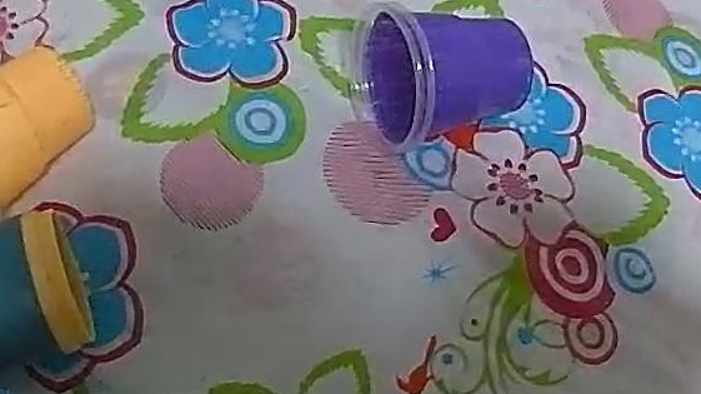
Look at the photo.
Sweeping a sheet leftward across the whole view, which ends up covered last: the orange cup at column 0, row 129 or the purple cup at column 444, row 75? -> the orange cup
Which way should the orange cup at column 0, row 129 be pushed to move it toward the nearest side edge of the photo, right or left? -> left
